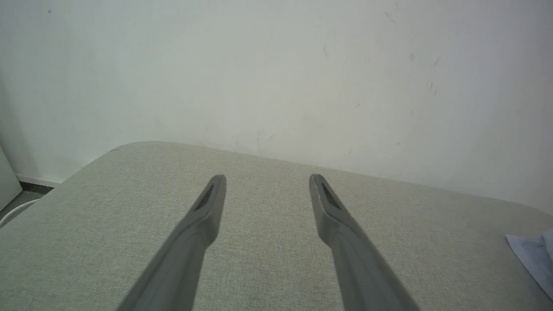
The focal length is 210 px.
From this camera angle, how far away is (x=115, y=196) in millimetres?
286

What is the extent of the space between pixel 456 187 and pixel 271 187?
2.180ft

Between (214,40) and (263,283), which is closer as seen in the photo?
(263,283)

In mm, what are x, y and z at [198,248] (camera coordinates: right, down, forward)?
(-26, 34, 74)

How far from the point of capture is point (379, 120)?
56.1 cm

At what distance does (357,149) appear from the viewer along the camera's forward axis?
60.5cm

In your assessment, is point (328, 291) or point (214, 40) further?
point (214, 40)

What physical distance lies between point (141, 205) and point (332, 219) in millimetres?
283

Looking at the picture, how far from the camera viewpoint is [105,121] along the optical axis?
0.592m

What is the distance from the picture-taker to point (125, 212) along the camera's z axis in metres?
0.261

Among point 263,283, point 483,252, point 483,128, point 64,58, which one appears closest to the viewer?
point 263,283

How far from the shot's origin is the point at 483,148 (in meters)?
0.592

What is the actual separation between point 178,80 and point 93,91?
0.242 metres

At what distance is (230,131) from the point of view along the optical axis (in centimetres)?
59.3

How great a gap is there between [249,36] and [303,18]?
0.123 m

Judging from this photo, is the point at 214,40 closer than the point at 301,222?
No

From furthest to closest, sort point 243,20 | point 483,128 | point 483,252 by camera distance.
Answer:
point 483,128, point 243,20, point 483,252

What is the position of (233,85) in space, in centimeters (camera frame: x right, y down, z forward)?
(-10.3, -16.3, 53.1)

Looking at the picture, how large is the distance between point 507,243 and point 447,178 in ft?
1.167

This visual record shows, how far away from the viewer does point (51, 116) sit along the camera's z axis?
1.931 feet

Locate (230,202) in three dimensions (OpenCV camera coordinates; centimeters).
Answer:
(-6.3, 7.3, 30.1)

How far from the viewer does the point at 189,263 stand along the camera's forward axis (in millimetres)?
65

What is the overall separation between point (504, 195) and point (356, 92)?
0.653 metres
